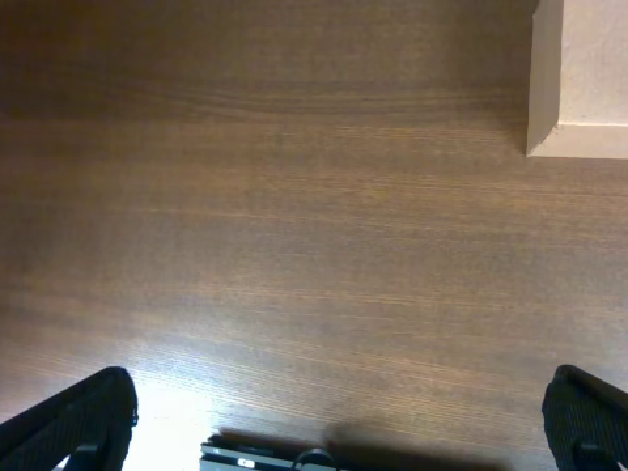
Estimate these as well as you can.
From the camera, how far is pixel <586, 330>? Use cm. Tell me briefly.
Its depth is about 34.5 centimeters.

In this picture, how far from the camera is pixel <428, 179>? Use cm. Tell me briefly.
Approximately 39.1 centimeters.

Judging from the image, how far is pixel <586, 330> from pixel <428, 179>? Use cm. Tell me briefly.
About 19.0 centimeters apart.

What is the true 3D distance from pixel <284, 123> to pixel <12, 342>? Use cm. Tell me briefly.
Just about 39.2 centimeters.

Estimate depth: pixel <284, 123>. Use cm. Tell me briefly.
43.4 centimeters.

Estimate how far from the lens pixel <479, 135> is. Use cm. Tell me briefly.
About 38.1 centimeters.

